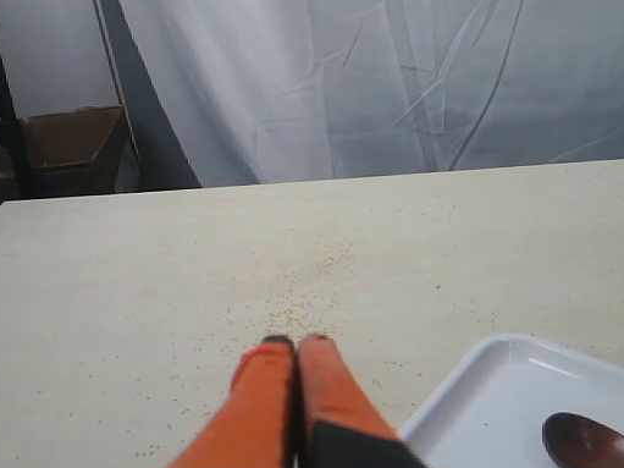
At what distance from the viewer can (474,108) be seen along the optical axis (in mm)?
826

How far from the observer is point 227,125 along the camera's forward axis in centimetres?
87.2

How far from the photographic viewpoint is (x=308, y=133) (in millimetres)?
860

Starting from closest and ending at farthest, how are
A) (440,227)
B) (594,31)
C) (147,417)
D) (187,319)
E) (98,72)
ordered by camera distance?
(147,417) → (187,319) → (440,227) → (594,31) → (98,72)

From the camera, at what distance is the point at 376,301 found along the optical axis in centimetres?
49.9

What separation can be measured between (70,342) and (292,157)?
468 millimetres

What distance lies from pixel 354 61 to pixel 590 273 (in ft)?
1.43

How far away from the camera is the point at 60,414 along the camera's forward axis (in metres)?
0.42

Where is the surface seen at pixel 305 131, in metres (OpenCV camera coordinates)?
(-0.009, -0.148, 0.859)

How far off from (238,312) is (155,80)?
511 millimetres

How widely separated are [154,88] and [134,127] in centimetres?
17.3

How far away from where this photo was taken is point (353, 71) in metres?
0.82

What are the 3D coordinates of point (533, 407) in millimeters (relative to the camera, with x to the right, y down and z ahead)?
(138, 108, 386)

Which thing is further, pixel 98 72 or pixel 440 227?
pixel 98 72

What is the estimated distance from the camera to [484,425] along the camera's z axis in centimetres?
37.6

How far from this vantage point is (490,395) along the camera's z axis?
0.40 m

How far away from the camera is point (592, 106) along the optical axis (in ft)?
2.65

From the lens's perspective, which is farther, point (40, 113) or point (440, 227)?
point (40, 113)

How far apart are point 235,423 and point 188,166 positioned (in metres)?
0.93

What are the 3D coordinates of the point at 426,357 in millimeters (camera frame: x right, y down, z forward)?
(81, 87, 434)

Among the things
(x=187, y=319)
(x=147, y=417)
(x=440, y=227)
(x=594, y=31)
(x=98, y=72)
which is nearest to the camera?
(x=147, y=417)

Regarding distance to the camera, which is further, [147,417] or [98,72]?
[98,72]

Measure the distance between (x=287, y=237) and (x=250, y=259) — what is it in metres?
0.05
